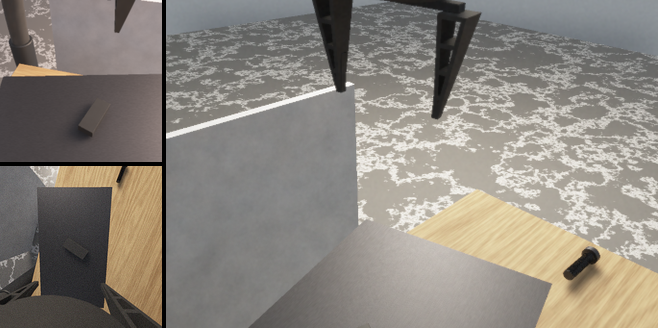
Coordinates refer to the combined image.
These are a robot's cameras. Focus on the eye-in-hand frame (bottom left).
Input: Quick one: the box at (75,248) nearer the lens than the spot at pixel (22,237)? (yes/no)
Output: Yes.
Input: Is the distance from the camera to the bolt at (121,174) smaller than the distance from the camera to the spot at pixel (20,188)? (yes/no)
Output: Yes.
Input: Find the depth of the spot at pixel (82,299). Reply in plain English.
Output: The camera depth at the spot at pixel (82,299) is 48.7 centimeters.
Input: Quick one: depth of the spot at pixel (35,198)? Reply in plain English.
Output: The spot at pixel (35,198) lies at roughly 94.6 centimeters from the camera.
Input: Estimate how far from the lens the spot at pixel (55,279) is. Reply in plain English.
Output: From where the picture was taken, the spot at pixel (55,279) is about 47.4 centimeters away.
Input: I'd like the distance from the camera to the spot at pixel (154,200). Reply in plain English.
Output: In camera coordinates, the spot at pixel (154,200) has a depth of 41.5 centimeters.
